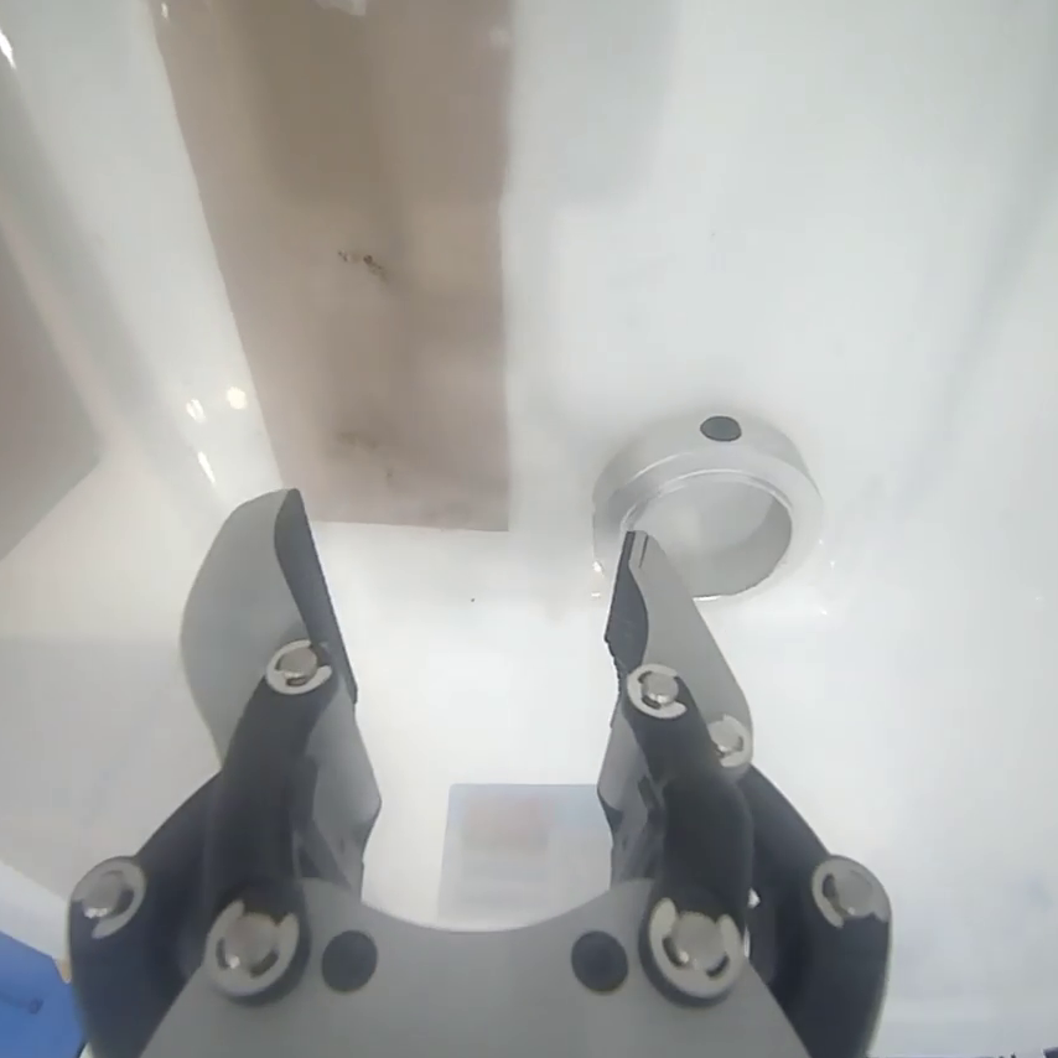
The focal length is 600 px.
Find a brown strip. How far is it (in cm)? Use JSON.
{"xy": [345, 148], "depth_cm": 10.1}
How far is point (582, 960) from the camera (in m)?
0.060
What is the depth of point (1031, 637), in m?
0.158
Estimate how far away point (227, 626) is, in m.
0.101
